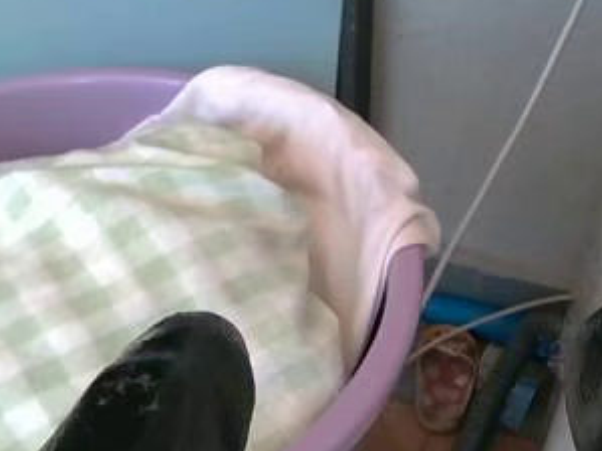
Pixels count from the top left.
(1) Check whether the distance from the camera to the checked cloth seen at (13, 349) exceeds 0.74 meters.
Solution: nope
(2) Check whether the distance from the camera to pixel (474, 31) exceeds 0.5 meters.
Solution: yep
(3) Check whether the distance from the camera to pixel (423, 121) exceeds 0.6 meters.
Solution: yep
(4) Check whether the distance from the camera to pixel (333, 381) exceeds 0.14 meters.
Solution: yep
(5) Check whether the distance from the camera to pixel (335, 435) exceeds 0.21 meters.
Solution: yep
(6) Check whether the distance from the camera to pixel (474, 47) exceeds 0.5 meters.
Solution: yep
